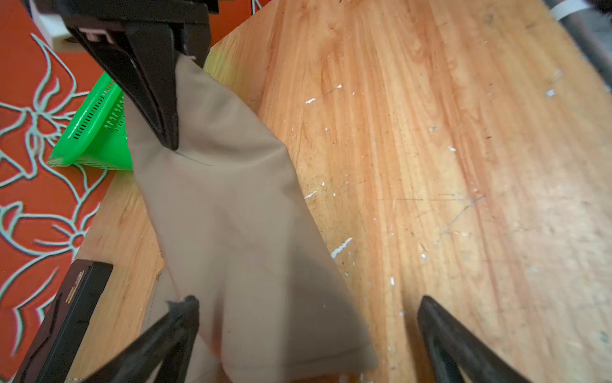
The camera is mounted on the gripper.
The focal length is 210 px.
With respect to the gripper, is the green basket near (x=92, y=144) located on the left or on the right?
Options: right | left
left
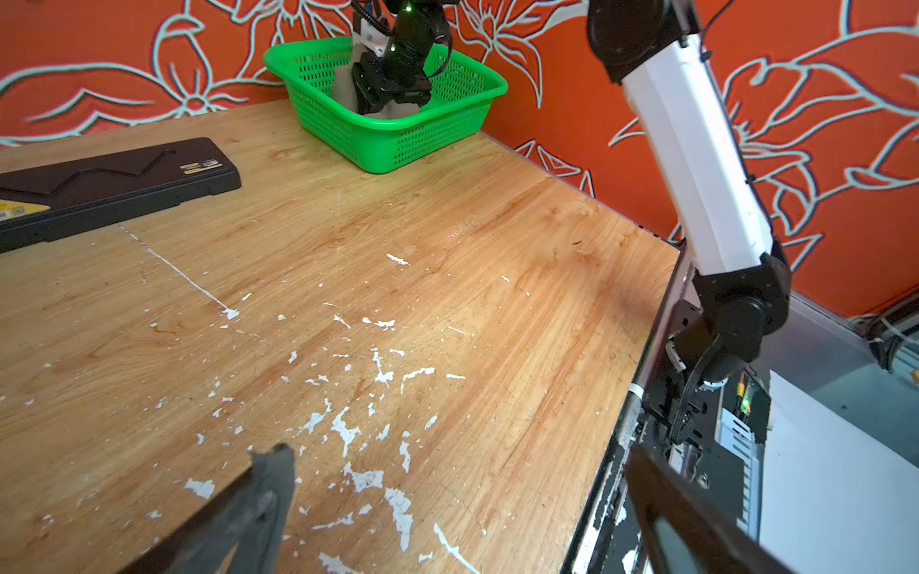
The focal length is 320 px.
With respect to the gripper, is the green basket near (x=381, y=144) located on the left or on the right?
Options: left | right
left
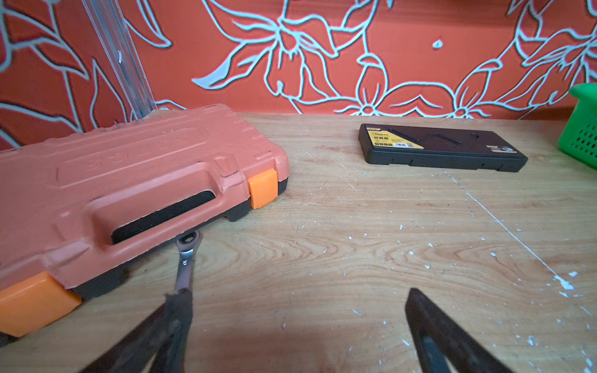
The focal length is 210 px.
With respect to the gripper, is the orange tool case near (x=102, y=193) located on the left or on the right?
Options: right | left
left
